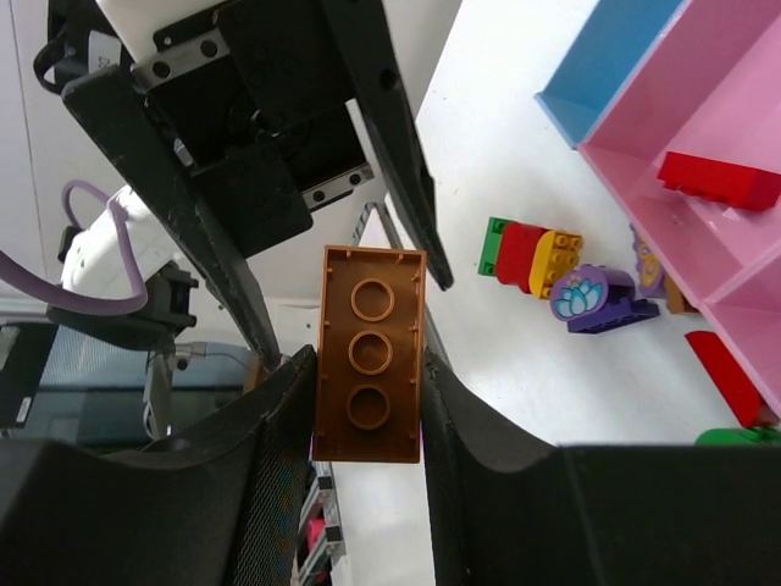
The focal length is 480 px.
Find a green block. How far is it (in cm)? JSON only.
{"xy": [497, 225], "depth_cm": 50.6}
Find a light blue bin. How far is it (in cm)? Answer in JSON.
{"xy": [622, 29], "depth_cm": 35.9}
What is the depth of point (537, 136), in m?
0.499
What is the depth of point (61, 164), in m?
0.766
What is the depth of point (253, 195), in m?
0.213
